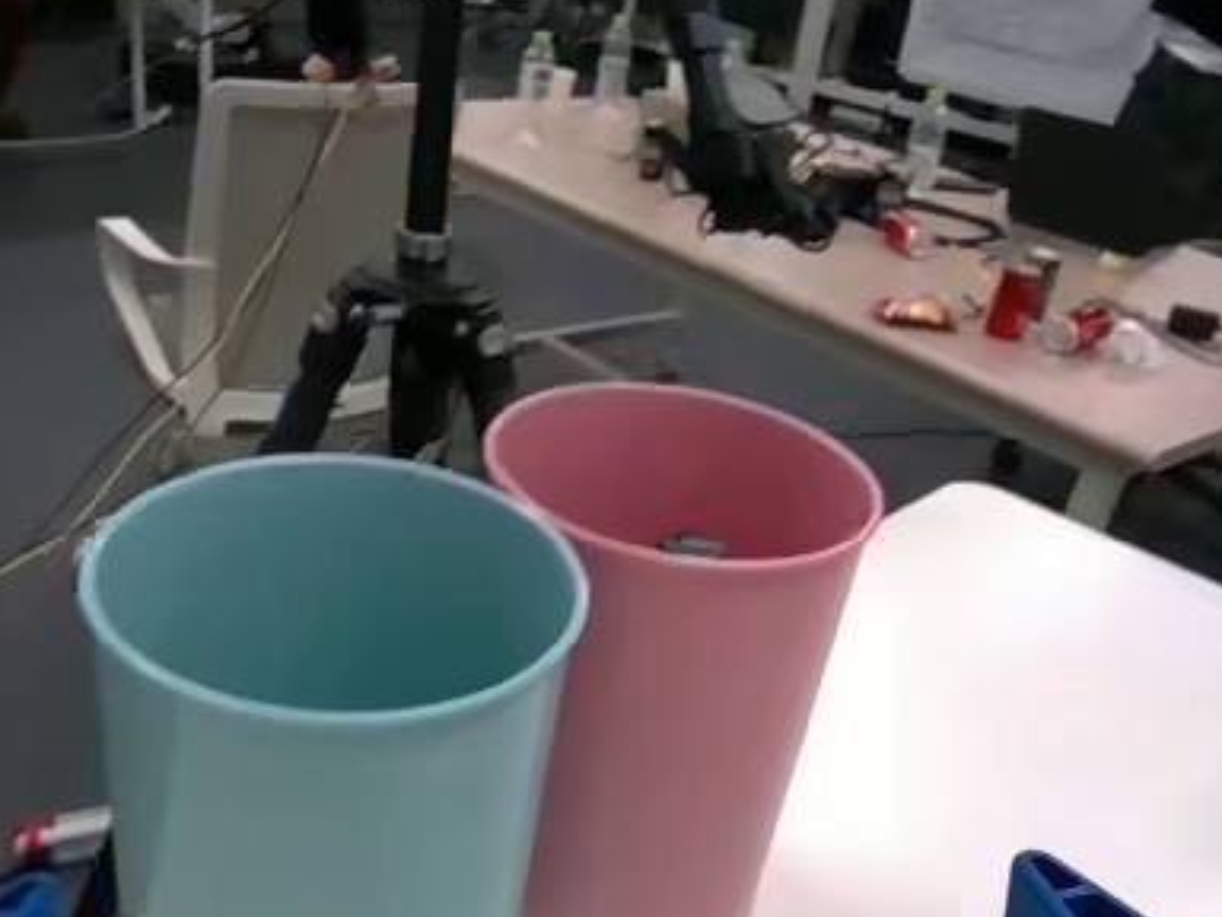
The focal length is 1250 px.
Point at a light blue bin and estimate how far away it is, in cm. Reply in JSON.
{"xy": [329, 749], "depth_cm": 34.8}
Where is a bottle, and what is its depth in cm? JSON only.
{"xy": [927, 141], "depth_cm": 246.7}
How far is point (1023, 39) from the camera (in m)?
5.948
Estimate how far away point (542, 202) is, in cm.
219.0
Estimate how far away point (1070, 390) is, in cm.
159.7
